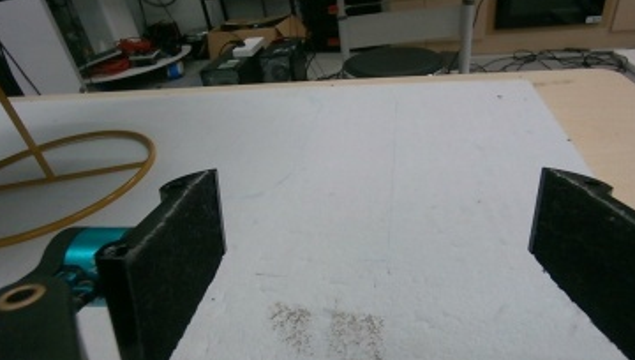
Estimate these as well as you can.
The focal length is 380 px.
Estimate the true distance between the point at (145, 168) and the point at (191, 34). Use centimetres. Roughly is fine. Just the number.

333

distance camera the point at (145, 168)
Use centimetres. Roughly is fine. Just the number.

31

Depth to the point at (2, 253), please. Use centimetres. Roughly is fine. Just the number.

25

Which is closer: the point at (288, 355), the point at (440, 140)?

point at (288, 355)

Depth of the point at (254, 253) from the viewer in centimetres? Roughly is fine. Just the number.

21

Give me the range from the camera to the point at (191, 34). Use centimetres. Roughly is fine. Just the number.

326

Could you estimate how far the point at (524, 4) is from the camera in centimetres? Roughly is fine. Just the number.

227

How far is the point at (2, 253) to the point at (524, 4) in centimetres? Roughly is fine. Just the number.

275

